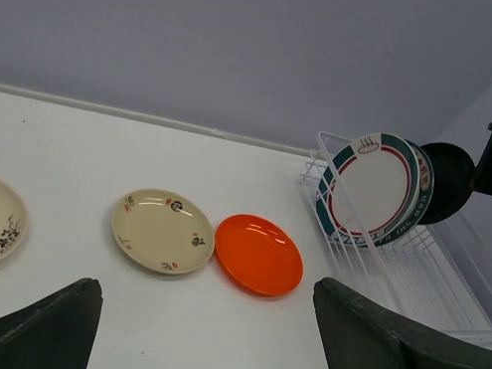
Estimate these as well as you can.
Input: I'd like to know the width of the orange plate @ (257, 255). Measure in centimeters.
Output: about 14.9 centimetres
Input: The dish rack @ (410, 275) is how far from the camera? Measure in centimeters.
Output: about 75.5 centimetres
